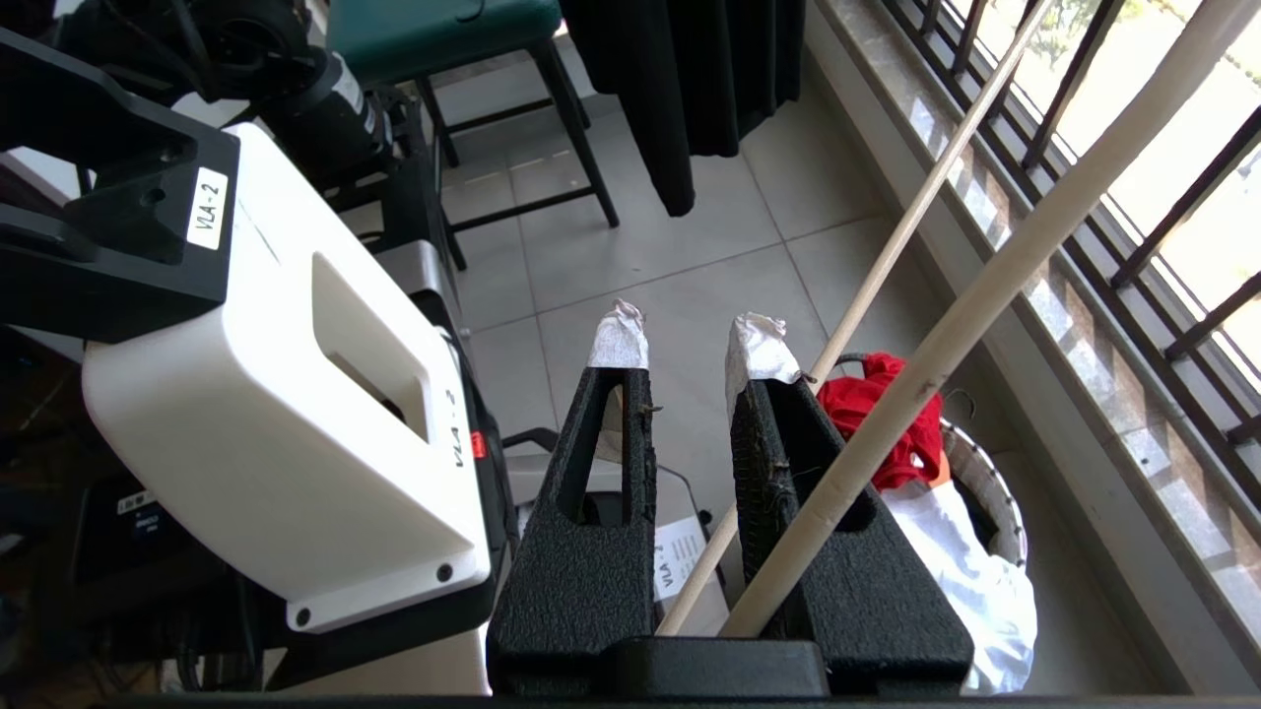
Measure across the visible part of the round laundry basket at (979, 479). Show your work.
True span ≈ 20.0 cm
Edges: (952, 423), (1023, 570)
Span in pixels = √((1023 − 952)² + (570 − 423)²) = 163 px
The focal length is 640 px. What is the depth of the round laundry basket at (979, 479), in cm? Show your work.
Distance = focal length × true span / span in pixels = 640 × 20.0 / 163 = 78.5 cm
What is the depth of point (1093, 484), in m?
0.981
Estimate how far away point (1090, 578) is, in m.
1.046
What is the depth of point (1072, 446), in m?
1.011
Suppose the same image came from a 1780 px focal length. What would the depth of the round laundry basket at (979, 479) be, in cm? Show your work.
Distance = focal length × true span / span in pixels = 1780 × 20.0 / 163 = 218.4 cm
